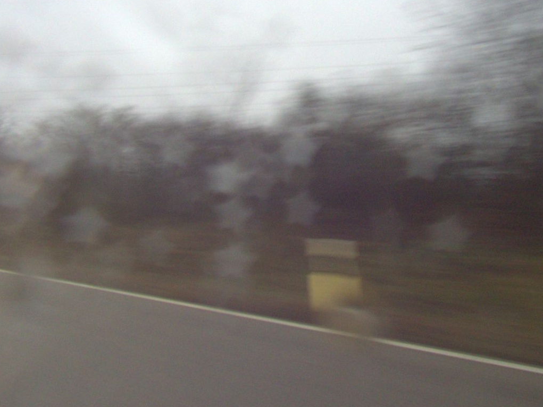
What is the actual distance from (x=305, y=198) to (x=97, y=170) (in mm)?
9104

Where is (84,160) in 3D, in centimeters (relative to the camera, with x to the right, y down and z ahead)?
(-718, -160, 2033)

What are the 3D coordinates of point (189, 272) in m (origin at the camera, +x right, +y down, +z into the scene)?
(-1.85, 1.51, 11.95)

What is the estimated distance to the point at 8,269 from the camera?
12.2 meters

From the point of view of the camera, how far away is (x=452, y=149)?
1040 centimetres

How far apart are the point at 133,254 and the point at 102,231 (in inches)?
119

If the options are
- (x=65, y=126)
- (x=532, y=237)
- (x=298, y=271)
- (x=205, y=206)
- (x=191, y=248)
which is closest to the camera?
(x=532, y=237)

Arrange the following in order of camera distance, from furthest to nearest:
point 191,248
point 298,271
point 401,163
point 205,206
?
point 205,206
point 191,248
point 401,163
point 298,271

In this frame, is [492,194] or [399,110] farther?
[399,110]

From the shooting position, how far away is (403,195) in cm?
1070

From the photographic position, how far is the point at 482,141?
10220mm

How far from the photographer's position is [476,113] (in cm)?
1036

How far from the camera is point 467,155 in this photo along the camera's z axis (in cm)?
1034

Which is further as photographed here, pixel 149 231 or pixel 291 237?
pixel 149 231

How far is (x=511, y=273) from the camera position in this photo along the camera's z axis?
8.13m

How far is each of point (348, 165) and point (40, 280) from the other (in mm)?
6982

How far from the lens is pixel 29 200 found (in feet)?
70.8

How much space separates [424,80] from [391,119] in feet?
3.73

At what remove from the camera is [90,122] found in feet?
69.9

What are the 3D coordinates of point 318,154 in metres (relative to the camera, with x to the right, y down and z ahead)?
(1.05, -1.06, 11.84)

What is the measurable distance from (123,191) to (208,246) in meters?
5.72

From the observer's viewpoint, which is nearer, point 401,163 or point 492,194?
point 492,194

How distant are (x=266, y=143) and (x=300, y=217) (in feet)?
9.70
